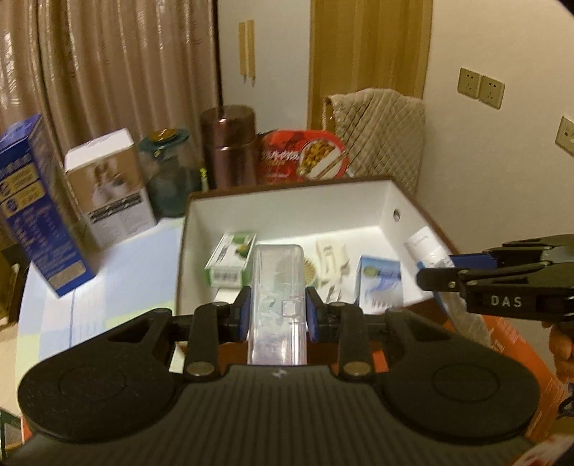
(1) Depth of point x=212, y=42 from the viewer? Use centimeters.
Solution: 104.5 centimeters.
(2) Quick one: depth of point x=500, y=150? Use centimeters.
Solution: 59.8 centimeters.
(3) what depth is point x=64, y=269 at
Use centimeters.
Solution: 34.1 centimeters.
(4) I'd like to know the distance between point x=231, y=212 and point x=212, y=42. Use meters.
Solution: 1.104 meters.
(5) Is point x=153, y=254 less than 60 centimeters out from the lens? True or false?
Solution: True.
